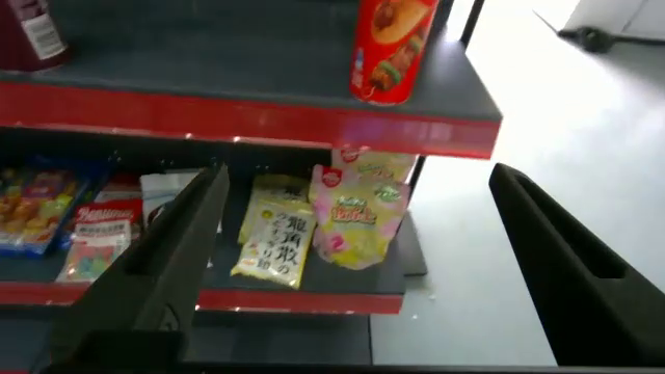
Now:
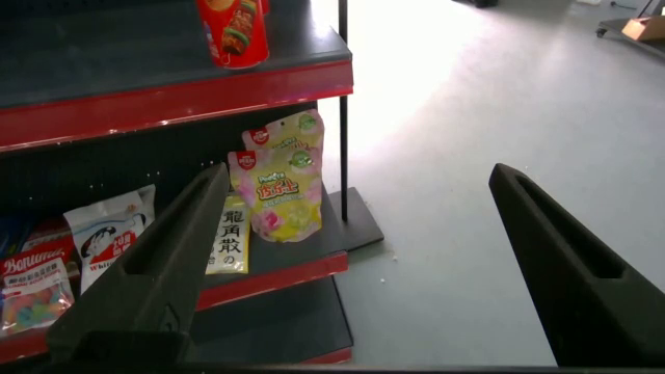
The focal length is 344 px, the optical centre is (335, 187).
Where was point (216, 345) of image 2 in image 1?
[239, 335]
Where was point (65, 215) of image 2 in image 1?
[142, 179]
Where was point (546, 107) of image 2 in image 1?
[639, 181]
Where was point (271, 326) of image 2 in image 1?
[295, 333]
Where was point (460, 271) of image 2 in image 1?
[500, 334]
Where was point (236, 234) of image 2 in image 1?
[296, 244]
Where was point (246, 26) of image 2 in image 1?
[405, 64]
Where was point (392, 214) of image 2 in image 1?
[441, 251]
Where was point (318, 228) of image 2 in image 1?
[379, 261]
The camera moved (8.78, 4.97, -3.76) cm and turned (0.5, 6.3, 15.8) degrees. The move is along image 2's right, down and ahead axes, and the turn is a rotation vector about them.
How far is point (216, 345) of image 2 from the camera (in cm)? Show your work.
Match in image 1: (239, 335)
Lens distortion: small
Without the rotation = (239, 335) rotated by (-0.5, -6.3, -15.8) degrees = (244, 370)
Disparity in x = 244 - 216 = 28 px
Pixels from centre = 244 - 335 = -91 px
Depth = (focal length * move right - pixels from centre * move ahead) / disparity = (344 * 8.78 - (-91) * (-3.76)) / 28 = (3020.32 - 342.16) / 28 = 2678.16 / 28 = 95.6 cm
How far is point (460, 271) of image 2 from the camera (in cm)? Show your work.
Match in image 1: (500, 334)
Lens distortion: small
Without the rotation = (500, 334) rotated by (-0.5, -6.3, -15.8) degrees = (488, 287)
Disparity in x = 488 - 460 = 28 px
Pixels from centre = 488 - 335 = 153 px
Depth = (focal length * move right - pixels from centre * move ahead) / disparity = (344 * 8.78 - 153 * (-3.76)) / 28 = (3020.32 - (-575.28)) / 28 = 3595.6 / 28 = 128.4 cm
